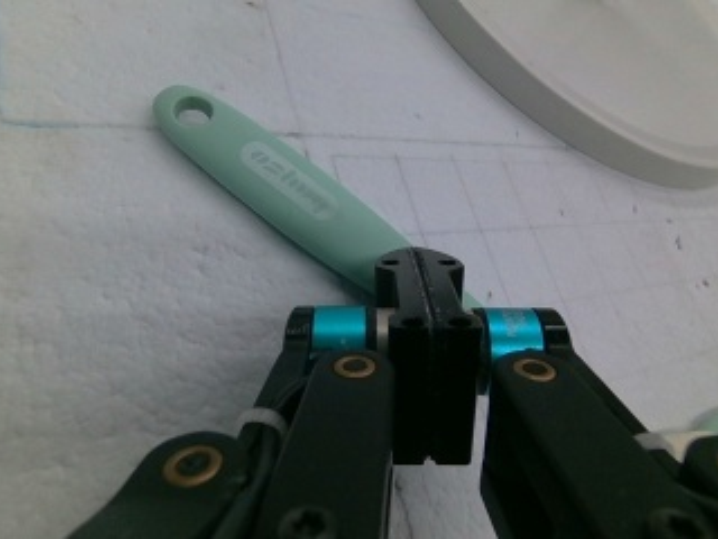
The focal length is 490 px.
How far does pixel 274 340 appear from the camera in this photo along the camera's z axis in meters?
0.100

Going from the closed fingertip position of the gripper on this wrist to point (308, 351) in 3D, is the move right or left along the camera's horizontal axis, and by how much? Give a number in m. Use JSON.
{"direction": "left", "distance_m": 0.020}

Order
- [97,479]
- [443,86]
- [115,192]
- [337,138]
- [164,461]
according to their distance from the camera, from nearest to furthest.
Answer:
1. [164,461]
2. [97,479]
3. [115,192]
4. [337,138]
5. [443,86]

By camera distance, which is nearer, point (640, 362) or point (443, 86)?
point (640, 362)

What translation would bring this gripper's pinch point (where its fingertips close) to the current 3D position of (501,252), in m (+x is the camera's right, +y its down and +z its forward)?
(0.028, -0.012, 0.022)

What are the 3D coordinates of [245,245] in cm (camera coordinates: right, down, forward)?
(-2.5, -0.5, 10.7)

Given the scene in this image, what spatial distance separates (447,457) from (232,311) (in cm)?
5.0

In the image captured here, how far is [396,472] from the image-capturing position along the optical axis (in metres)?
0.097

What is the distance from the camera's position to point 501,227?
14.0cm

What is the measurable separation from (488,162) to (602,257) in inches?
1.85

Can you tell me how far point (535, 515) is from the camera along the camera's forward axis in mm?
62

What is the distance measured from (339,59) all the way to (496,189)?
6.1 centimetres

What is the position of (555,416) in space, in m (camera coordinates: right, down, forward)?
(0.024, 0.018, 0.060)

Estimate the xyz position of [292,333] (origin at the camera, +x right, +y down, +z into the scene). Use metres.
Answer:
(-0.011, 0.010, 0.078)

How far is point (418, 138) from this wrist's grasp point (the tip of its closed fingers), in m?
0.055

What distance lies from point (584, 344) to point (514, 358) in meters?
0.073

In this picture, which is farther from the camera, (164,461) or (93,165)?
(93,165)

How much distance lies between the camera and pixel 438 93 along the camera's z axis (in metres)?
0.157

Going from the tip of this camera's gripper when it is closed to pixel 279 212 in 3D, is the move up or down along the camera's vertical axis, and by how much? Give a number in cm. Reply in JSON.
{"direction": "up", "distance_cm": 2.0}

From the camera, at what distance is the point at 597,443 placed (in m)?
0.055

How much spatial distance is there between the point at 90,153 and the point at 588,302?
0.437 ft

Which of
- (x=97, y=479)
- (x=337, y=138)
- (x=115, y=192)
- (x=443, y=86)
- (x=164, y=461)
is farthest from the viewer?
(x=443, y=86)

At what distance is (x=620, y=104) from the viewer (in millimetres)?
176

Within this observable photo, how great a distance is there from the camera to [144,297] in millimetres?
94

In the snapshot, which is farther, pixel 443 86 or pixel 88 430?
pixel 443 86

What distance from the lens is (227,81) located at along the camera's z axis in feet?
0.411

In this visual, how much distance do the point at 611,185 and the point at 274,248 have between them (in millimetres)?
128
